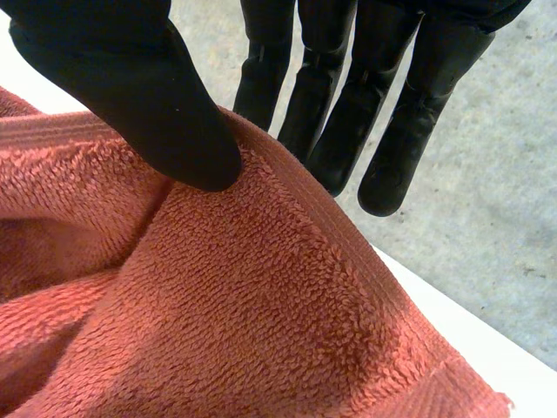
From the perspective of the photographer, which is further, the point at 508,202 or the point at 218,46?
the point at 218,46

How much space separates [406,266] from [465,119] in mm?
260

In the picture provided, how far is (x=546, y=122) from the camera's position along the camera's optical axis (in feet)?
1.593

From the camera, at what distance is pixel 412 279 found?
1.844ft

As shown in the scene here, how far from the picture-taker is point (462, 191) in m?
0.546

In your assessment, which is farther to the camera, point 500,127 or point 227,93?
point 227,93

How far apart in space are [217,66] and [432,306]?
64.2 cm

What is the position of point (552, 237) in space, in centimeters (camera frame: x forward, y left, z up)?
(49.5, -40.3, -4.5)

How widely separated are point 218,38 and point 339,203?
456 millimetres

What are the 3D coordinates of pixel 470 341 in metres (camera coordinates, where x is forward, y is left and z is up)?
(0.449, -0.258, -0.179)

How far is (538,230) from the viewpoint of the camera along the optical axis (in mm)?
502

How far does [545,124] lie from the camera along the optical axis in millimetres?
487

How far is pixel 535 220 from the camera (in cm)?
50.2

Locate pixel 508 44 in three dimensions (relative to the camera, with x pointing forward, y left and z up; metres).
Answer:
(0.499, -0.343, 0.237)

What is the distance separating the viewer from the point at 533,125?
0.493 meters

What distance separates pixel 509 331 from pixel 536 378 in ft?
0.297

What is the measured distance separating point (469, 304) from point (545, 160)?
0.246 meters

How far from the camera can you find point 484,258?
1.768 feet

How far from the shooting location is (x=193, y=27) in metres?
0.791

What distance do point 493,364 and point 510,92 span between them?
38.2 cm

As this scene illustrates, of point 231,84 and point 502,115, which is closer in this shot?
point 502,115
